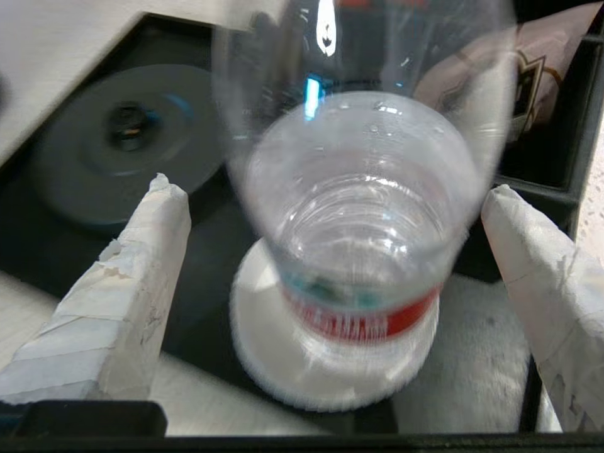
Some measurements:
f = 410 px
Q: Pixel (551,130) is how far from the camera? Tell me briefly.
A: The estimated depth of pixel (551,130) from the camera is 21.7 centimeters.
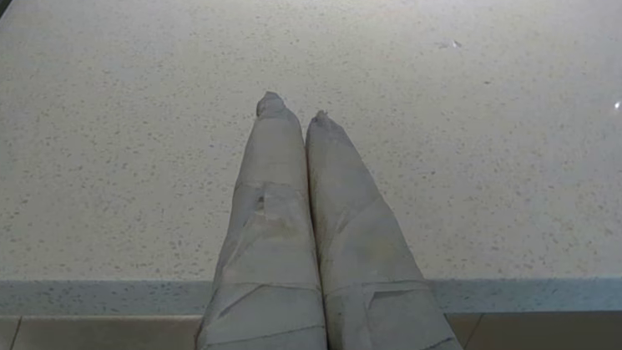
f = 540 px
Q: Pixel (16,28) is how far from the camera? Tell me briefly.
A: The estimated depth of pixel (16,28) from the camera is 52.0 centimeters.
